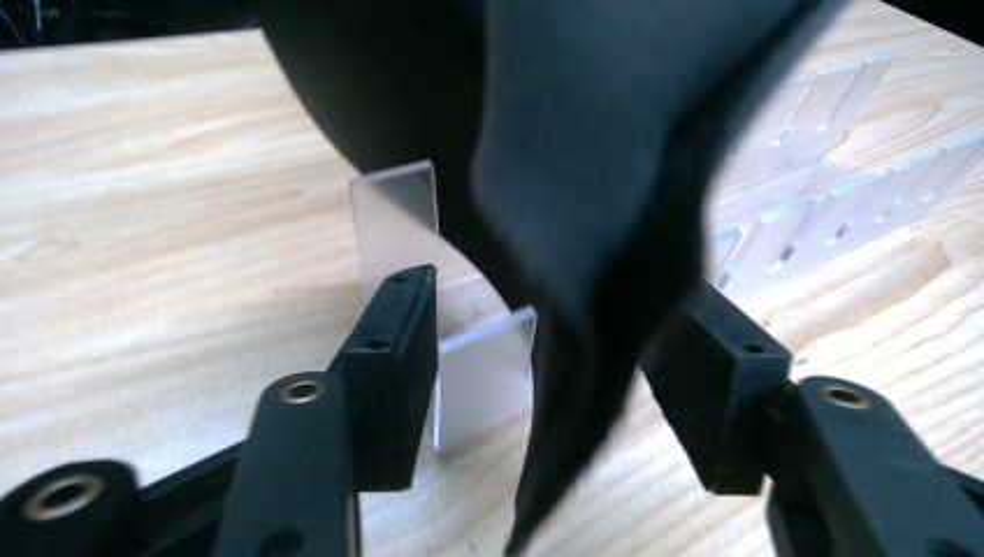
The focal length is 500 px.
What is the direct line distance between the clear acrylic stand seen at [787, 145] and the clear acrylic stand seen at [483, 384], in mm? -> The clear acrylic stand seen at [787, 145] and the clear acrylic stand seen at [483, 384] sit about 239 mm from each other.
